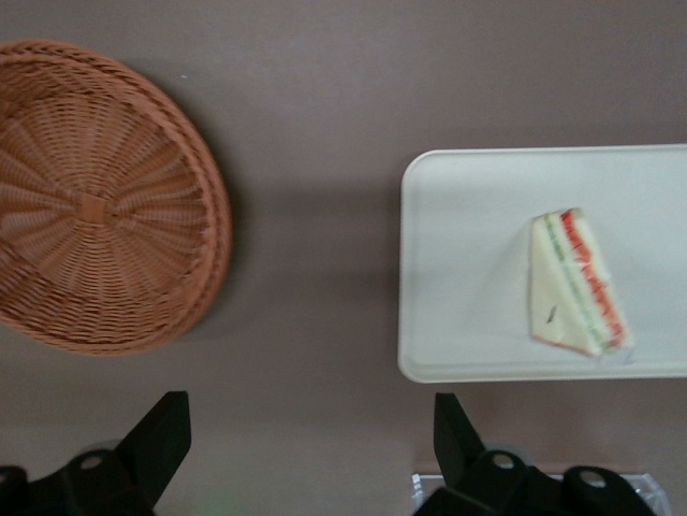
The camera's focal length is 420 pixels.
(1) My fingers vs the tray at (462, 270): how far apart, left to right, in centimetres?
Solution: right by 13.9 cm
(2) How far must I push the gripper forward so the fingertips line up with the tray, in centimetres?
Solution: approx. 29.1 cm
